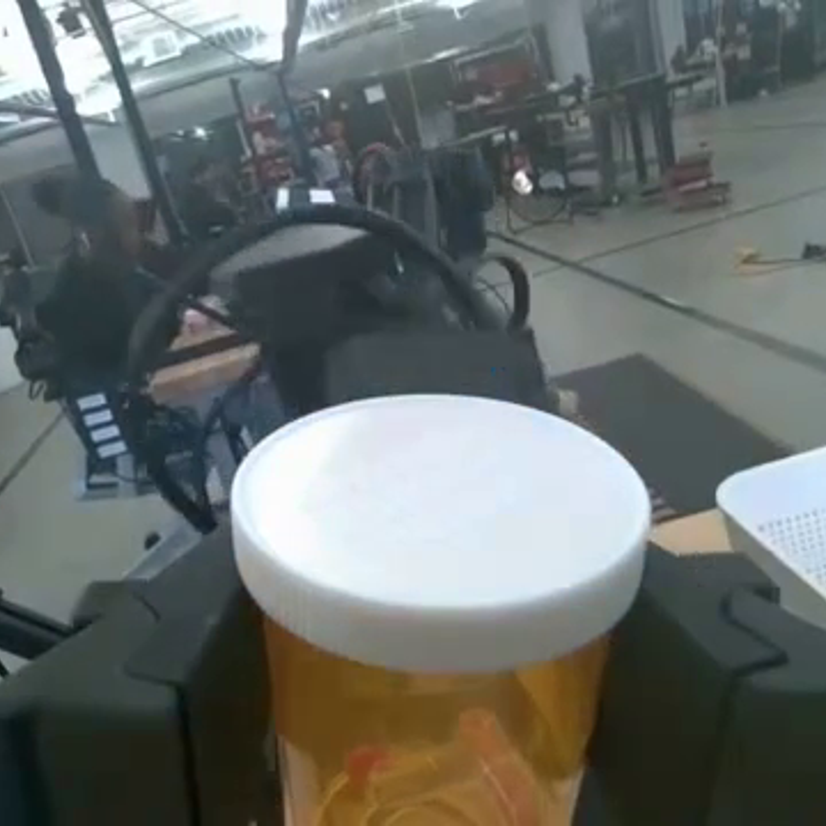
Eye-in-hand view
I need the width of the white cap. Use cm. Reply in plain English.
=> The white cap: about 3.8 centimetres.
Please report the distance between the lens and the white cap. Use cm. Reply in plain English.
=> 7.0 centimetres.
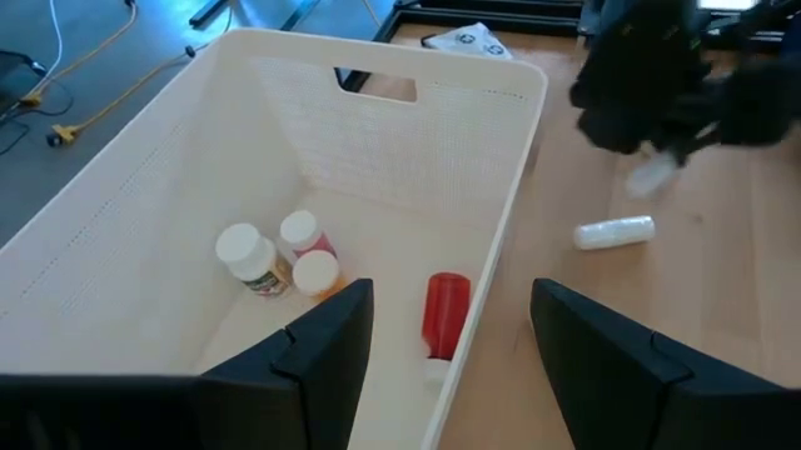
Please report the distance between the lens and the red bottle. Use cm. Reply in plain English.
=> 40.4 centimetres.
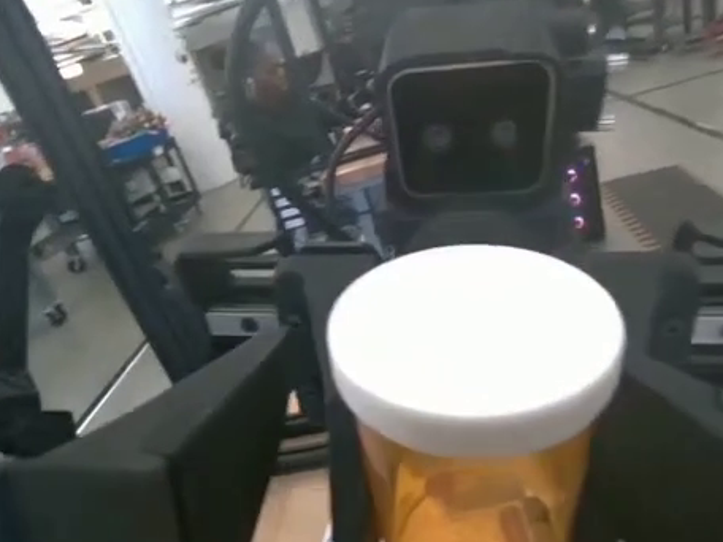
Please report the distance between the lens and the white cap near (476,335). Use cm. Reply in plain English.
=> 6.8 centimetres.
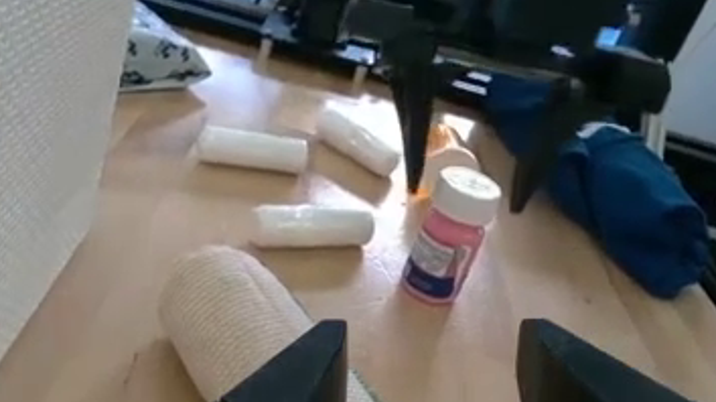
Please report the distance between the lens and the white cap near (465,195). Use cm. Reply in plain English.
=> 38.3 centimetres.
